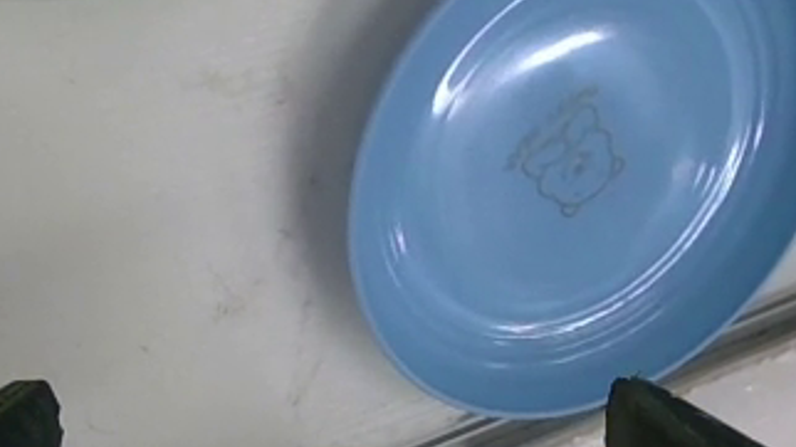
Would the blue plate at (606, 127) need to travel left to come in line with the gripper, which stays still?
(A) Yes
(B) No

A

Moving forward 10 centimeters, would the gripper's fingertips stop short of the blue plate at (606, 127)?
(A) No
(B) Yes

B

